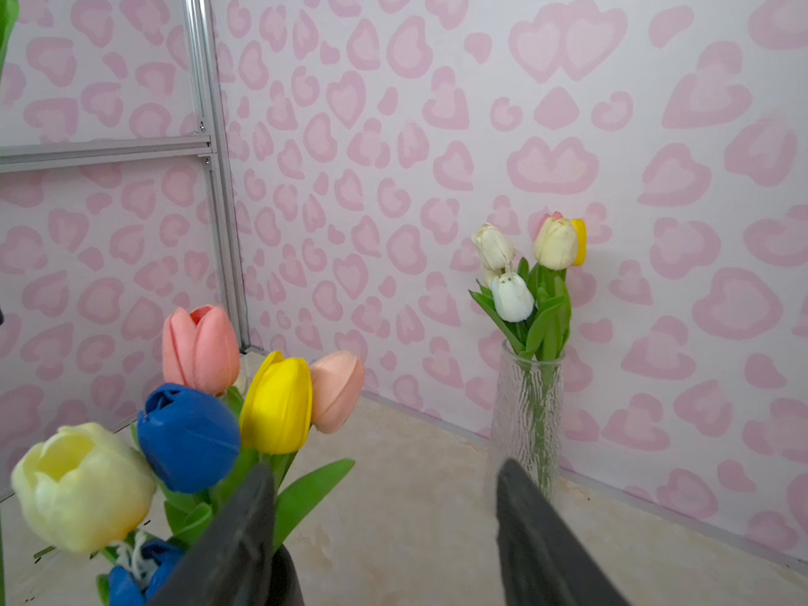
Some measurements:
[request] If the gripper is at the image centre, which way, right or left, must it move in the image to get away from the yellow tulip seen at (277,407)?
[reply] right
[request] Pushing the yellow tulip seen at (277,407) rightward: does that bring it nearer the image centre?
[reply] yes
